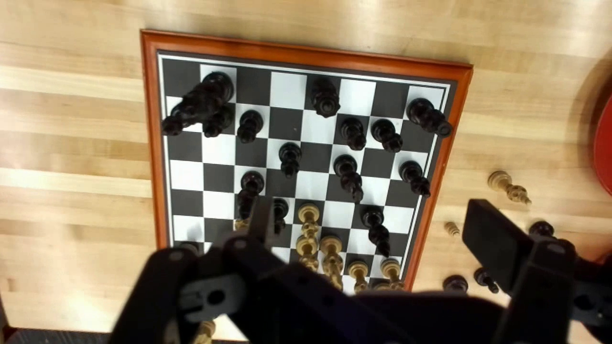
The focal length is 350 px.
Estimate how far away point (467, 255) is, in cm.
51.9
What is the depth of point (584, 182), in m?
0.476
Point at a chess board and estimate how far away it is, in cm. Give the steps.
Position in the image: (312, 183)
Edge pixels: (151, 152), (440, 183)
Apparent span = sqrt((440 - 151)^2 + (183 - 152)^2) = 291 px
Actual span ≈ 36.8 cm
Depth = focal length * actual span / apparent span = 350 * 36.8 / 291 = 44.3 cm
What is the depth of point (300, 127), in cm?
42.0
